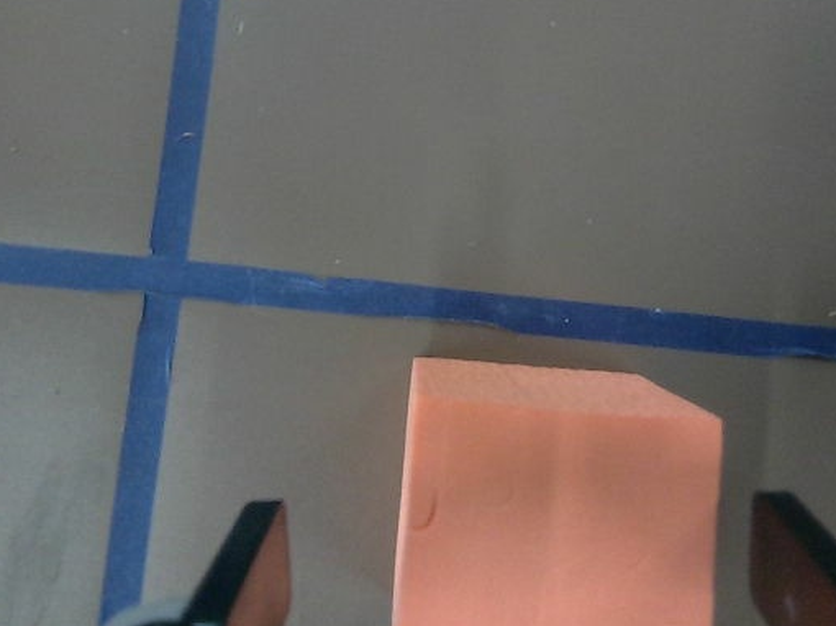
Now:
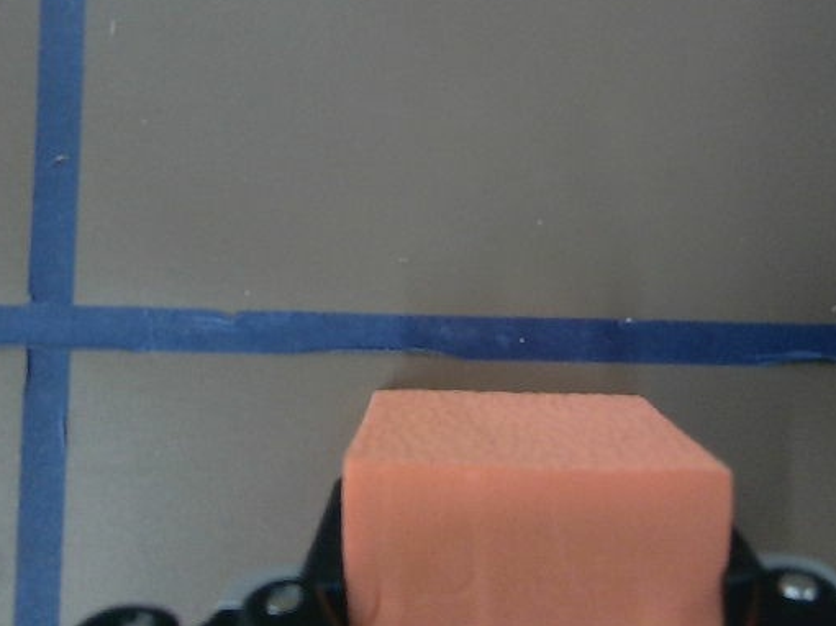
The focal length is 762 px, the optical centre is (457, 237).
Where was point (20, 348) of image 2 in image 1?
[139, 293]
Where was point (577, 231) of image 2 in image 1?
[619, 232]
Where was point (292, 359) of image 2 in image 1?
[370, 321]
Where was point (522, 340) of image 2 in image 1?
[566, 320]
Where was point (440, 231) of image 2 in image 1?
[503, 223]
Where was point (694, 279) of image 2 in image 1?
[714, 280]
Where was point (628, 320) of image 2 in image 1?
[657, 310]
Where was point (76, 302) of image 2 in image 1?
[190, 258]
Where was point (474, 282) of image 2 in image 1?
[529, 268]
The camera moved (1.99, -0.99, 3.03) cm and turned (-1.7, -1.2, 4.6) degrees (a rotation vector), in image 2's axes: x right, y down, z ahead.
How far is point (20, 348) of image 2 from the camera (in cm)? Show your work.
Match in image 1: (139, 293)
Lens distortion: small
Without the rotation = (139, 293) rotated by (1.7, 1.2, -4.6) degrees = (163, 294)
Shift in x = 163 − 20 = 143 px
Pixels from centre = 163 − 457 = -294 px
Depth = (focal length × move right − pixels from centre × move ahead) / shift = (762 × 1.99 − (-294) × 3.03) / 143 = (1516.38 − (-890.82)) / 143 = 2407.2 / 143 = 16.8 cm
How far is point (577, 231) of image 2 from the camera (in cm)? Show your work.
Match in image 1: (619, 232)
Lens distortion: small
Without the rotation = (619, 232) rotated by (1.7, 1.2, -4.6) degrees = (634, 196)
Shift in x = 634 − 577 = 57 px
Pixels from centre = 634 − 457 = 177 px
Depth = (focal length × move right − pixels from centre × move ahead) / shift = (762 × 1.99 − 177 × 3.03) / 57 = (1516.38 − 536.31) / 57 = 980.07 / 57 = 17.2 cm
